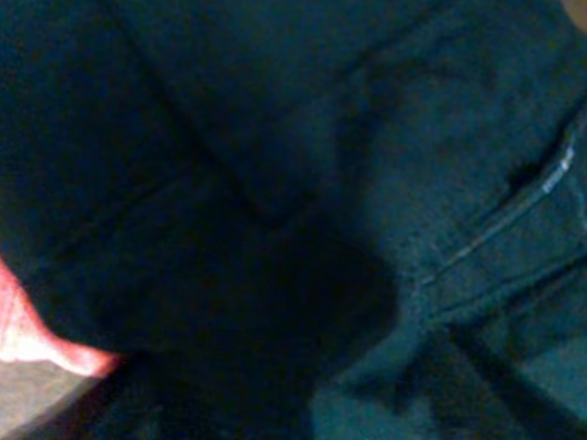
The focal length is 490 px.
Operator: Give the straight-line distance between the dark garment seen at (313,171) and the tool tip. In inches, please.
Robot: 5.0 in.
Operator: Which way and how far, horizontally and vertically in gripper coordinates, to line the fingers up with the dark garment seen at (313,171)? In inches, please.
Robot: 0.1 in right, 0.8 in down.
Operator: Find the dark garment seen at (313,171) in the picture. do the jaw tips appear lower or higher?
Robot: Lower.
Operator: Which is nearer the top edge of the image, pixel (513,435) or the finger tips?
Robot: The finger tips.
